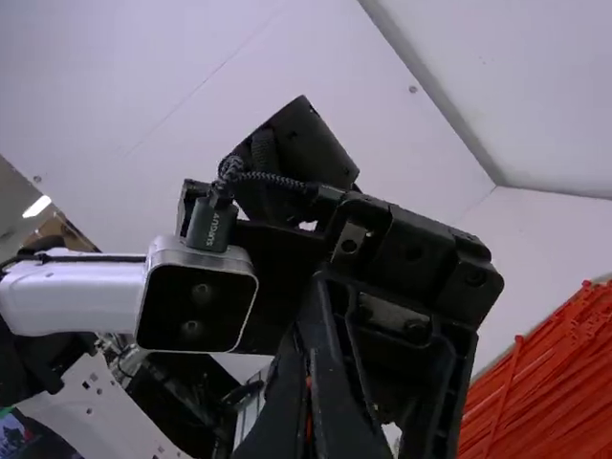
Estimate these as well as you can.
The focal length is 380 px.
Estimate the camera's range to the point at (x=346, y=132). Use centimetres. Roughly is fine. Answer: 82 centimetres.
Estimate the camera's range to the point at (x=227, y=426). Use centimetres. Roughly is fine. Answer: 212 centimetres.
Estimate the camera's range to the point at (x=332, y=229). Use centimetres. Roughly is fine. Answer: 15 centimetres.
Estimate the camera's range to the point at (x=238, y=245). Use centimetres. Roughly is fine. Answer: 15 centimetres.
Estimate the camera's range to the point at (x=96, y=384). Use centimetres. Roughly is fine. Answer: 36 centimetres.
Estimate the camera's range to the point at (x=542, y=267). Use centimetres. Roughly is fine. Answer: 57 centimetres.
